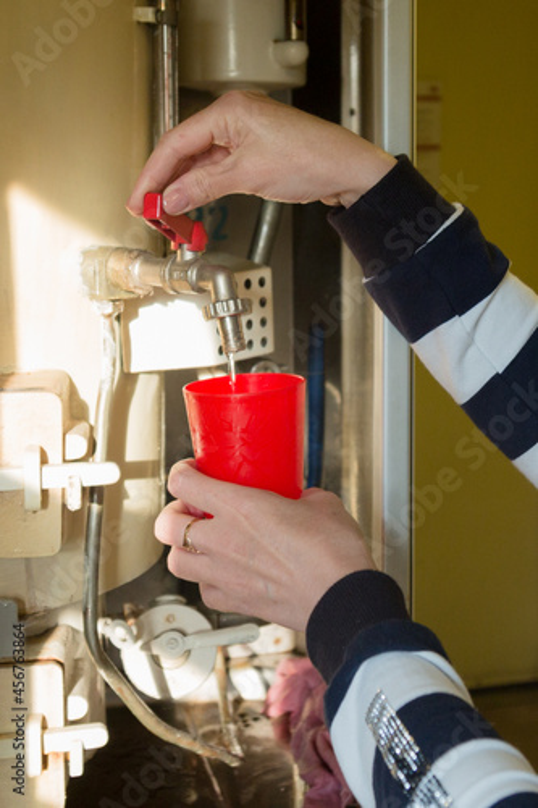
For a two-finger grasp, how wide is the metal pipe at pixel column 96, row 559? Use centimeters. -> around 1.0 cm
Checking: how far is the metal pipe at pixel column 96, row 559 from my camera right now? Use centimeters. -> around 105.8 cm
Verify: width of the red plastic cup at pixel column 249, row 430 > 11 cm? -> no
Guess the length of the red cup rim at pixel column 218, row 380. Use centimeters. -> around 7.9 cm
